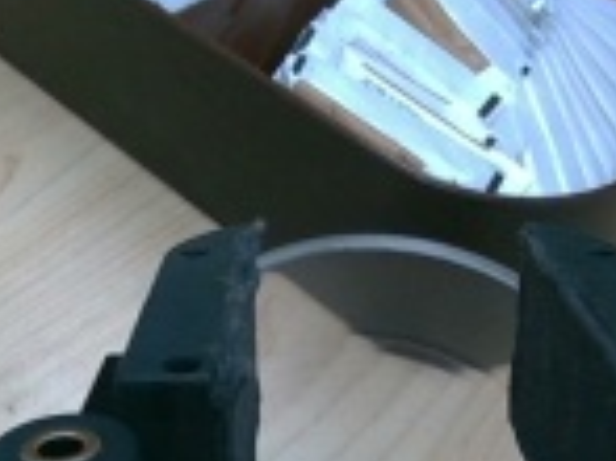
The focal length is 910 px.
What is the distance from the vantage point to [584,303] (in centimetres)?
9.3

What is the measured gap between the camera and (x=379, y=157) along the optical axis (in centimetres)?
20.4

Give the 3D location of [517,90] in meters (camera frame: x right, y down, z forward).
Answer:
(0.058, -0.038, 0.254)

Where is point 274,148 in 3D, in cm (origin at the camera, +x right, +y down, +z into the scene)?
(-0.8, -2.0, 23.1)

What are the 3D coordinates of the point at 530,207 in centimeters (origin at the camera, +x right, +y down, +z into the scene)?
(4.8, -0.5, 19.6)

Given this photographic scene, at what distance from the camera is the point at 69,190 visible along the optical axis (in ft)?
0.917

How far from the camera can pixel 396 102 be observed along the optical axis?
0.255 metres

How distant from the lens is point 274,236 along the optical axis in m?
0.254

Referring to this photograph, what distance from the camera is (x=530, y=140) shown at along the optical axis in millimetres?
242

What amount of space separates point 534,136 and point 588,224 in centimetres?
4.3

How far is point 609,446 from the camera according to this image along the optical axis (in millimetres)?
83

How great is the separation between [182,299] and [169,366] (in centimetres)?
1.3

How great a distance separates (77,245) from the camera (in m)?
0.263

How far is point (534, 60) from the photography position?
25.6 cm
